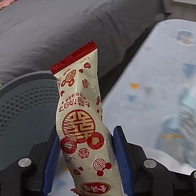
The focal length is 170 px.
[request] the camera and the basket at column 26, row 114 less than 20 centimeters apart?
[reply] No.
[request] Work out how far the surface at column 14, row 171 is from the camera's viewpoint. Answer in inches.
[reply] About 2.6 inches.
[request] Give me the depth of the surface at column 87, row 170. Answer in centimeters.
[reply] About 10.3 centimeters.
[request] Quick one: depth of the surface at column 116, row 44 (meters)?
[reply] About 0.726 meters.
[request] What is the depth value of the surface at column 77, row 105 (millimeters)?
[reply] About 107 millimeters.
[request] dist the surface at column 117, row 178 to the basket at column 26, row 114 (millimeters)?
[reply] About 370 millimeters.
